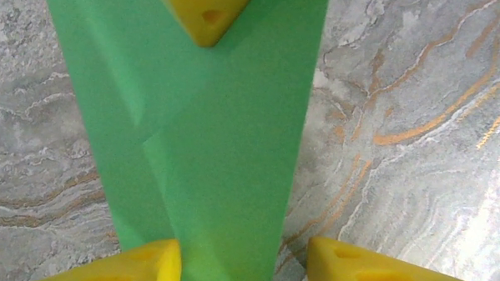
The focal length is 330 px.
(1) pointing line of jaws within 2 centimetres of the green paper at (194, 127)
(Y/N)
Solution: N.
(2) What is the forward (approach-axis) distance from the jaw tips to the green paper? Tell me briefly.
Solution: Approx. 1.4 centimetres.
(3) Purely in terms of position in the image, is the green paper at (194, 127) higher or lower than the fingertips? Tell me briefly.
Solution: The green paper at (194, 127) is higher in the image.
